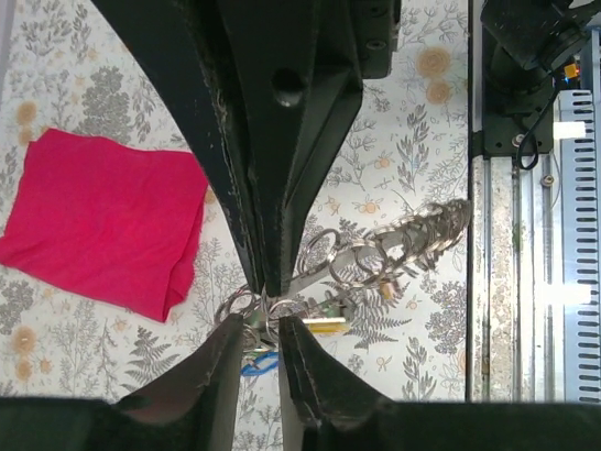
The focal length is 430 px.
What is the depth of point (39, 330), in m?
0.613
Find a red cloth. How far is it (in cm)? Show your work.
Location: (105, 224)
Endpoints: (81, 294), (129, 149)
Apparent span = sqrt((129 - 81)**2 + (294 - 149)**2) = 153 px
Actual span ~ 21.4 cm
Depth = focal length * actual span / apparent span = 430 * 21.4 / 153 = 60.1 cm
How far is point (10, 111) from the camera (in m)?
0.685
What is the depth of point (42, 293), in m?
0.620
